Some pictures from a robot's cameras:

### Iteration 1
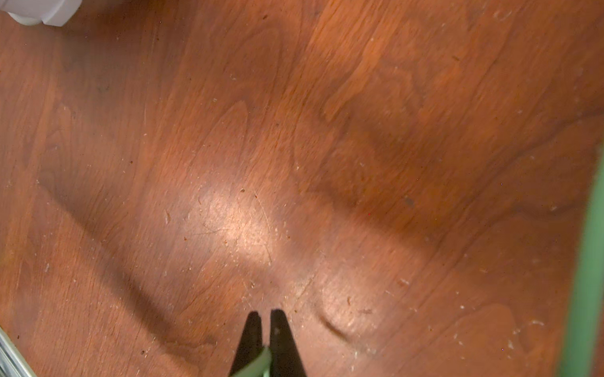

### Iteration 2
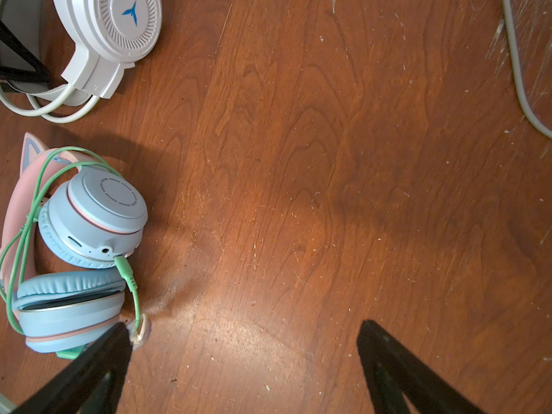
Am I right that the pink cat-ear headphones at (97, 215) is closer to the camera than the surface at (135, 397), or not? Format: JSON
{"result": true}
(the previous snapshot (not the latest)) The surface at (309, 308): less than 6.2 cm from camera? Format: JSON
{"result": false}
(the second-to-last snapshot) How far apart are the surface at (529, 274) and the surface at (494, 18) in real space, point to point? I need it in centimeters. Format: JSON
{"result_cm": 9.4}
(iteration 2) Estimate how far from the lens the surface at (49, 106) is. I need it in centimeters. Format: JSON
{"result_cm": 20.5}
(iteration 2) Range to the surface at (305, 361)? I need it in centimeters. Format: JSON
{"result_cm": 21.9}
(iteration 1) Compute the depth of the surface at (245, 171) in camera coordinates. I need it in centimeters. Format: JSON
{"result_cm": 14.8}
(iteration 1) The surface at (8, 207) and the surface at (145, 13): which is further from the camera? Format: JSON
{"result": "surface at (8, 207)"}
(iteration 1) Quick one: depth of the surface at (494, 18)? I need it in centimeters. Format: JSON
{"result_cm": 10.9}
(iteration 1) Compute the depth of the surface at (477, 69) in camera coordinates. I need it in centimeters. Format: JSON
{"result_cm": 11.4}
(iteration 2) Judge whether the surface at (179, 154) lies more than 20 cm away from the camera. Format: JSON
{"result": true}
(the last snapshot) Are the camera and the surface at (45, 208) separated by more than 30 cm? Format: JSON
{"result": false}
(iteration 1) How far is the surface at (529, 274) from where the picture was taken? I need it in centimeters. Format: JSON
{"result_cm": 12.2}
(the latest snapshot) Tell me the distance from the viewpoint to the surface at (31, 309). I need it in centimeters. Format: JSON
{"result_cm": 15.8}
